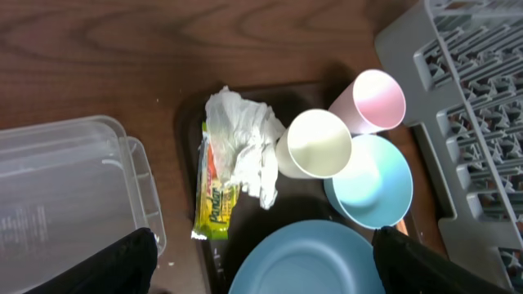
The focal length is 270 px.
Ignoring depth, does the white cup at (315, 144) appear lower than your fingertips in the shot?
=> no
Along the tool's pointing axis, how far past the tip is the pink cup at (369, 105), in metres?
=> 0.278 metres
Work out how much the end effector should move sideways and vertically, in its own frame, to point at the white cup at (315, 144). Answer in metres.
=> 0.063 metres right, then 0.066 metres down
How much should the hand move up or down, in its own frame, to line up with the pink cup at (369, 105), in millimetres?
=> 35 millimetres down
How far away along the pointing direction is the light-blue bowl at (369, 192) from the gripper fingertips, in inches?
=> 9.4 inches
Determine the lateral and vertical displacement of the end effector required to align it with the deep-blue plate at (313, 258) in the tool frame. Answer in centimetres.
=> 6.4 centimetres right, then 20.0 centimetres down
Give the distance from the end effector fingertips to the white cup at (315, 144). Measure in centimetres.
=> 23.8 centimetres
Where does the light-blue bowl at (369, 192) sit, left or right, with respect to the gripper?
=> right
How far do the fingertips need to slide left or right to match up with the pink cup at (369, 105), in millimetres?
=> 145 millimetres right
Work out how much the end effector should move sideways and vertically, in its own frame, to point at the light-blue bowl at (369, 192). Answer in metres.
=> 0.151 metres right, then 0.150 metres down
